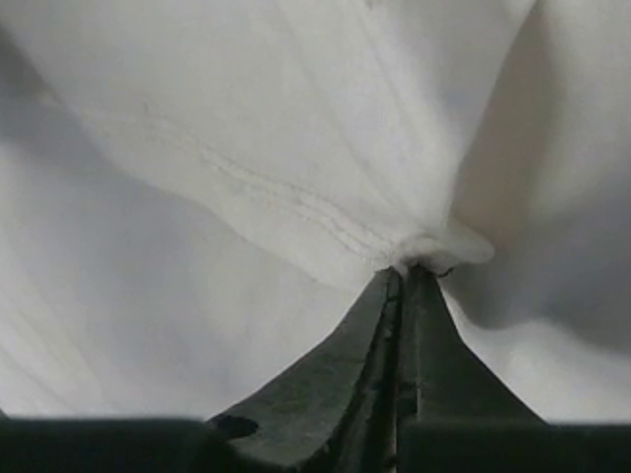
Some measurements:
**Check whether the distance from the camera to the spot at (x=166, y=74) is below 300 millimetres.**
Yes

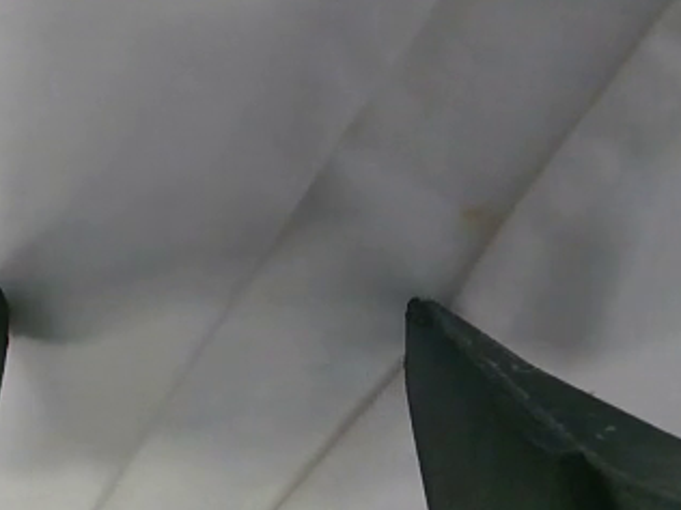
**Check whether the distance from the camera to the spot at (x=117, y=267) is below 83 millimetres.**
No

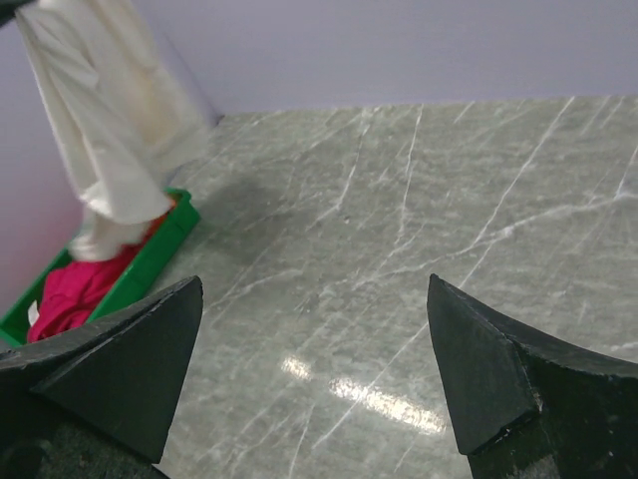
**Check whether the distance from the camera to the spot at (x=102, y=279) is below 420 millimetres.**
No

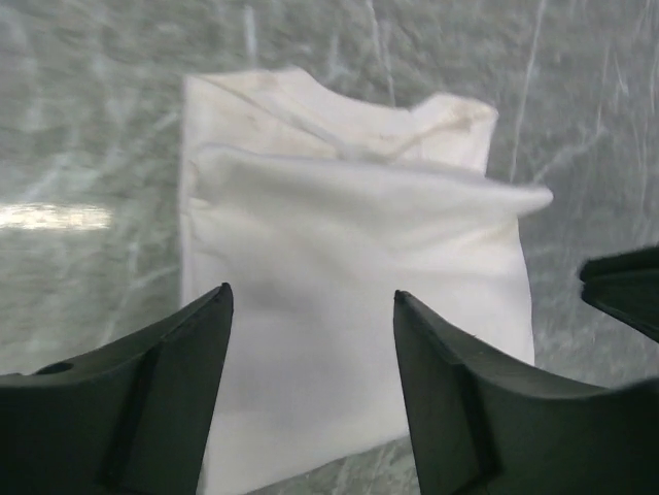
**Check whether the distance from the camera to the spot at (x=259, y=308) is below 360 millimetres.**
Yes

